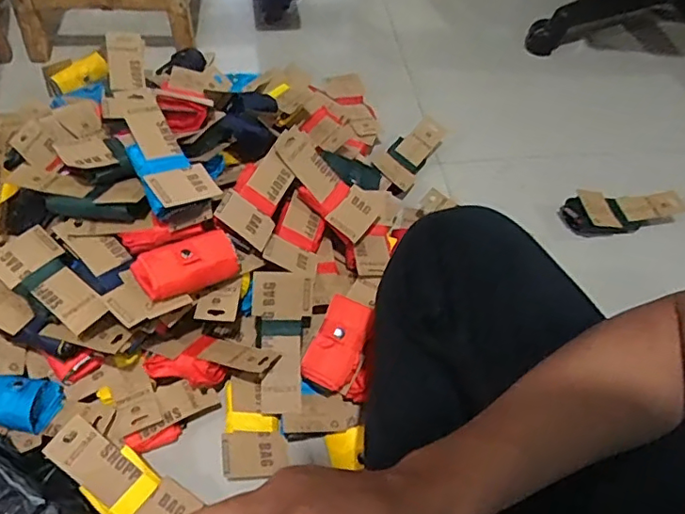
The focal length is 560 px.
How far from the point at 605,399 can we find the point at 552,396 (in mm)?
36

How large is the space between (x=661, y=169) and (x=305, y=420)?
0.760m

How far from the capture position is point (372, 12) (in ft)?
3.864

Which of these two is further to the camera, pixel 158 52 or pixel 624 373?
pixel 158 52

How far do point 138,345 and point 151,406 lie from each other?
0.237 ft

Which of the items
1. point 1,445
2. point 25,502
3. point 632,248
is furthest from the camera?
point 632,248

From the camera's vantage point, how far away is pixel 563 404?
363 mm

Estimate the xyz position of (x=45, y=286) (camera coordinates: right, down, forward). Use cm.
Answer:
(-31.9, 3.2, 58.2)

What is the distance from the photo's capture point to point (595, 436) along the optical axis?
364mm

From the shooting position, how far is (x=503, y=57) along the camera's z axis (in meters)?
1.065

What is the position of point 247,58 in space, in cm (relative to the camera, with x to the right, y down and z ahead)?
(-20.6, -42.9, 119.7)

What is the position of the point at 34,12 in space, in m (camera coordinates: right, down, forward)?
(-0.520, -0.412, 0.912)

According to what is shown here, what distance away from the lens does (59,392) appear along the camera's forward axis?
604mm

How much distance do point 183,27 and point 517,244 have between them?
0.766 meters

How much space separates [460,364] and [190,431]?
1.100 feet

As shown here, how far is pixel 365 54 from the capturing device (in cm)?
106.4

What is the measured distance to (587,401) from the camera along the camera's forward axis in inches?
14.44

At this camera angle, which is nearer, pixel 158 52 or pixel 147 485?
pixel 147 485

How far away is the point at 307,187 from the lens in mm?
703

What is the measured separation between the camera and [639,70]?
3.640ft

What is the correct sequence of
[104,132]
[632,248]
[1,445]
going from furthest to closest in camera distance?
[632,248], [104,132], [1,445]

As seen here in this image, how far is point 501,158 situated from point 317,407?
0.530 metres

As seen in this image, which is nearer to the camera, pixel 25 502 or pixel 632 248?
pixel 25 502
